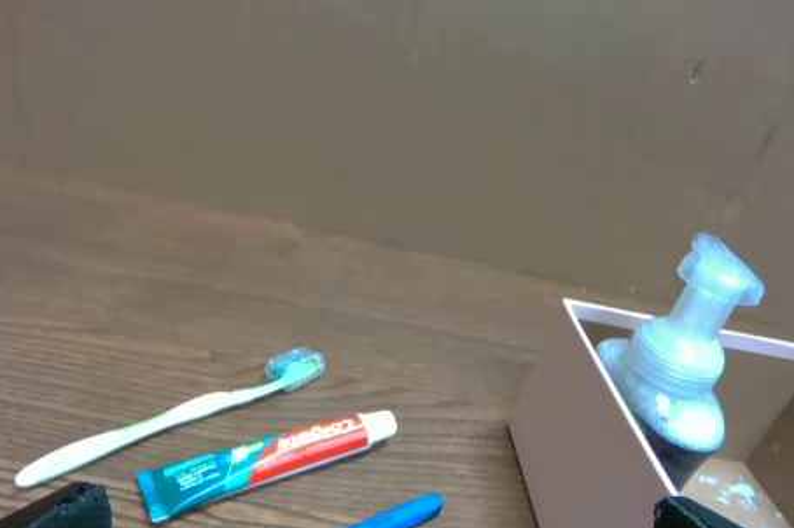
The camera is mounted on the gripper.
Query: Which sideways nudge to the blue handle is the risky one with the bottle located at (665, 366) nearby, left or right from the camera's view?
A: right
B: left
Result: A
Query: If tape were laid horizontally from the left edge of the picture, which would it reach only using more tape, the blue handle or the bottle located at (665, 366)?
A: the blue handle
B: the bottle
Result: B
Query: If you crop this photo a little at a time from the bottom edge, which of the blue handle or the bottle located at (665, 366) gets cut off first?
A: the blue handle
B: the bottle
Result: A
